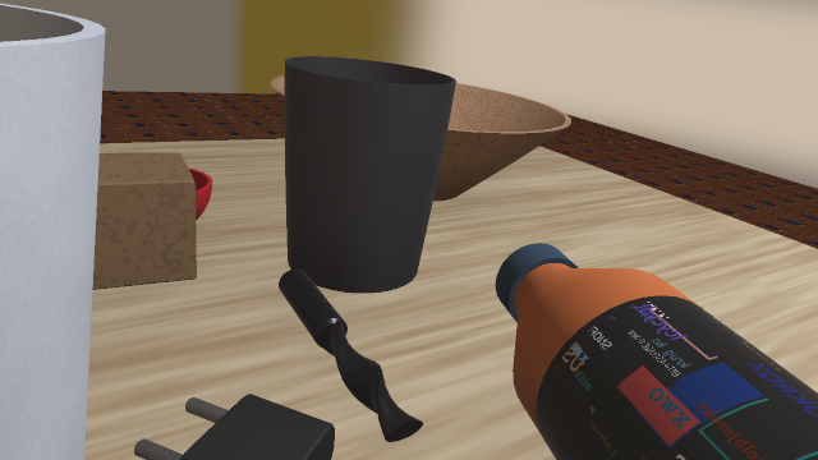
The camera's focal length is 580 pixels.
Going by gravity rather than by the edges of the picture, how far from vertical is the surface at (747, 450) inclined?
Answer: 55°
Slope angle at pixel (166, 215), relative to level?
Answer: 90°
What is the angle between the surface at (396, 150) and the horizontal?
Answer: 87°
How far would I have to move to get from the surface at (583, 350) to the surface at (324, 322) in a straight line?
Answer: 0.10m
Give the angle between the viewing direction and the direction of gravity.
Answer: 68°
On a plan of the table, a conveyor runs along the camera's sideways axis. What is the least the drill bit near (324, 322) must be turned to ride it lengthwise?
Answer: 60°
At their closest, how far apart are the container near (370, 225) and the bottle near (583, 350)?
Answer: 0.05m
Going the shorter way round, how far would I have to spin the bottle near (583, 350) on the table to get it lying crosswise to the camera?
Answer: 76°
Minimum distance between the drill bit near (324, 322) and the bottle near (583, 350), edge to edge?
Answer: 0.03m
